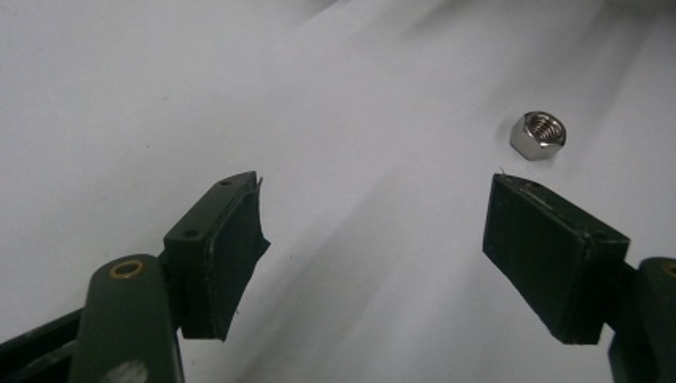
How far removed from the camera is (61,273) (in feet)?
0.398

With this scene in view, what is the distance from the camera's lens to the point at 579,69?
208 millimetres

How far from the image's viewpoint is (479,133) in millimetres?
175

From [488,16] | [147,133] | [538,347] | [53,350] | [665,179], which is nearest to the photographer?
[53,350]

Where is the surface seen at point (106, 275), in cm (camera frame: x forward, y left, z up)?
(6.4, 4.3, -1.6)

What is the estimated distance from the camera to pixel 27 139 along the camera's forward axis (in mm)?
145

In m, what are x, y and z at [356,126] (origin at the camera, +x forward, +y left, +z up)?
(0.167, -0.009, 0.031)

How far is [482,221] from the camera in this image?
0.151m

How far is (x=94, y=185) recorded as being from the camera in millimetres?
138

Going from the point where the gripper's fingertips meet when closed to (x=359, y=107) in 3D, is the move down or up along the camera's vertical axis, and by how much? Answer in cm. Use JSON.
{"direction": "up", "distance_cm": 4.4}

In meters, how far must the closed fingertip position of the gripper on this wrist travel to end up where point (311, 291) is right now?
0.044

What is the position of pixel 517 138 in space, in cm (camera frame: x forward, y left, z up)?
(16.8, -8.7, 2.6)

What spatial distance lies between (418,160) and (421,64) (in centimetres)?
6.6

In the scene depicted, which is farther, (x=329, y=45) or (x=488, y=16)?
(x=488, y=16)

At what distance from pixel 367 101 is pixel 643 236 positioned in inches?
5.62

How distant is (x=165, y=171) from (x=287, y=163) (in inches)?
2.02

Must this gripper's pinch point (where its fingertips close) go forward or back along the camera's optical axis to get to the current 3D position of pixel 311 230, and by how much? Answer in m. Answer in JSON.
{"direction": "forward", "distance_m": 0.028}

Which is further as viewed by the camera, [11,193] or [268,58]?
[268,58]

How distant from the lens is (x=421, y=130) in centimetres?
17.1

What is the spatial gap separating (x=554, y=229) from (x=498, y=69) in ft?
0.516

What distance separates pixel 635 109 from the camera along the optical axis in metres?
0.197

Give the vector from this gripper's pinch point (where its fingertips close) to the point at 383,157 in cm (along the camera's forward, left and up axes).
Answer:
(4.9, -1.1, 1.8)

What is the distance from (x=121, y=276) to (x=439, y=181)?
0.129 metres

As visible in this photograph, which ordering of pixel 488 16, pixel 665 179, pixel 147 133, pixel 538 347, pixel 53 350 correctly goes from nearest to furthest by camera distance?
pixel 53 350, pixel 538 347, pixel 147 133, pixel 665 179, pixel 488 16

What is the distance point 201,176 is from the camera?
0.146 metres

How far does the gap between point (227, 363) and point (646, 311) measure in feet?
0.365

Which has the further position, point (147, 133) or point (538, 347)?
point (147, 133)
